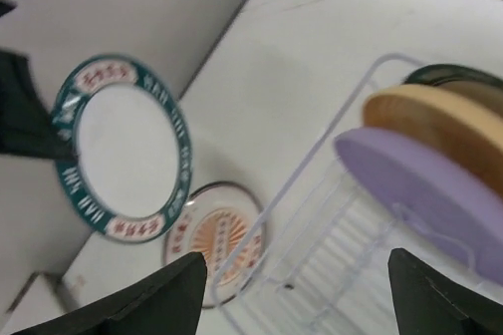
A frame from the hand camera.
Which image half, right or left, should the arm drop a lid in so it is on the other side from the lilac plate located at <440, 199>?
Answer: left
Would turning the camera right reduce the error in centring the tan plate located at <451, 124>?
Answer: yes
